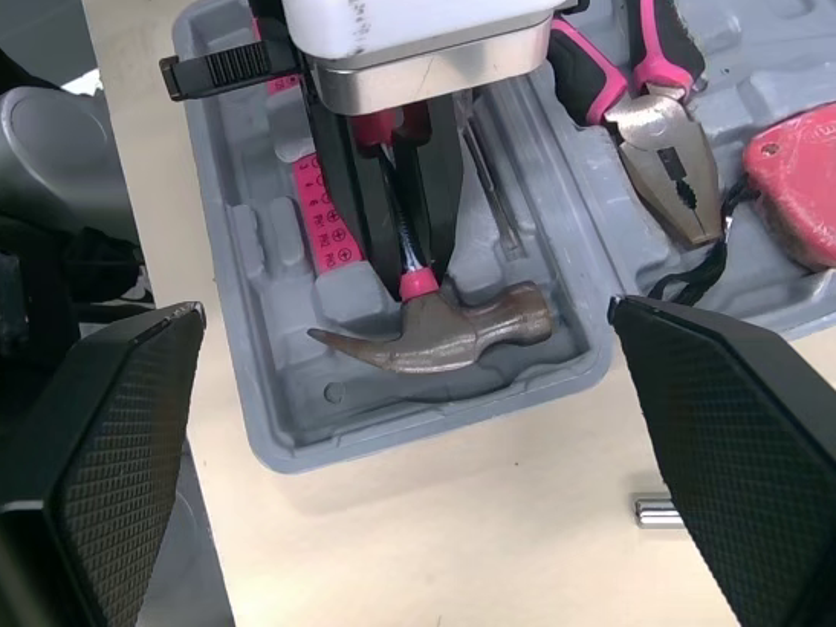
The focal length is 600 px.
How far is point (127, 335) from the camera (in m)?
0.08
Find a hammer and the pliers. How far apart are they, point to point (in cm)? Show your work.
Hammer: at (443, 337), depth ≈ 18.5 cm
Pliers: at (664, 149), depth ≈ 20.3 cm
Gap in the image plane ≈ 9.9 cm
Depth gap = 20.3 - 18.5 = 1.8 cm
Straight-line distance = √(gap in the image plane² + depth gap²) = √(9.9² + 1.8²) = 10.1 cm
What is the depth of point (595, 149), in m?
0.21
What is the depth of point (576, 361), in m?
0.18
